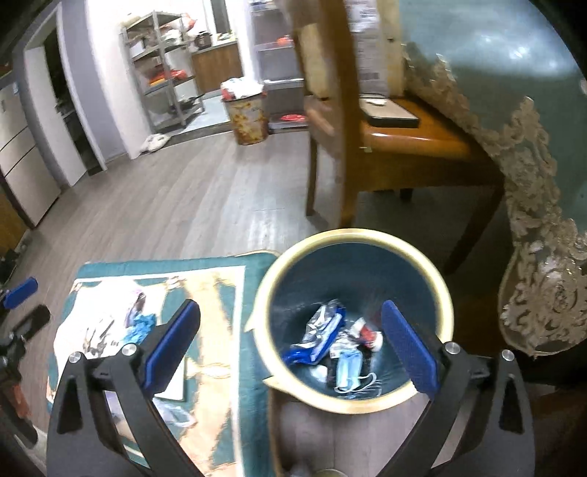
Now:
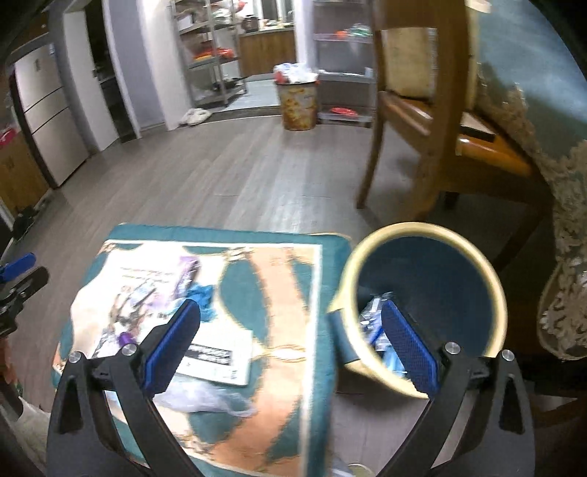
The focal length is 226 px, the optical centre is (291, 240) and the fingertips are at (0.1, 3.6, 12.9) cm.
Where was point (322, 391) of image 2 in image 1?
[249, 404]
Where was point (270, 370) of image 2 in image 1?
[203, 386]
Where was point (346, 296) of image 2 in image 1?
[259, 315]
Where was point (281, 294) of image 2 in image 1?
[209, 317]
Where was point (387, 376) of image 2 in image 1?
[299, 391]
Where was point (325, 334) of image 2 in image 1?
[247, 352]
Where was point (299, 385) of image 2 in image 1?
[227, 399]
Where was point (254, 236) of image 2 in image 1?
[188, 264]
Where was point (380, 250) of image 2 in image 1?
[302, 263]
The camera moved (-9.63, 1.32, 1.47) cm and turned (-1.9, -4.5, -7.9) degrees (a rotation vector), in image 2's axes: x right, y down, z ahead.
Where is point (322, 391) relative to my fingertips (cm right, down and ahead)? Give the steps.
In image 1: (249, 404)
Lens distortion: too large to triangulate
Depth ≈ 21.4 cm
Right of the camera ≈ 3.6 cm
Down from the camera ≈ 17.2 cm
From the fingertips = (right, down, depth) - fingertips = (3.6, 17.2, 21.4) - (0.1, 3.6, 12.9) = (3.5, 13.6, 8.5) cm
Is that point where the fingertips would close? no
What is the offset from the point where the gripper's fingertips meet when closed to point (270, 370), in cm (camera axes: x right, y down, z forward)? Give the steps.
In image 1: (203, 386)
Lens distortion: too large to triangulate
Depth ≈ 23.6 cm
Right of the camera ≈ -2.5 cm
Down from the camera ≈ 15.5 cm
From the fingertips = (right, down, depth) - fingertips = (-2.5, 15.5, 23.6) - (0.1, 3.6, 12.9) = (-2.6, 11.9, 10.7) cm
Is that point where the fingertips would close? no
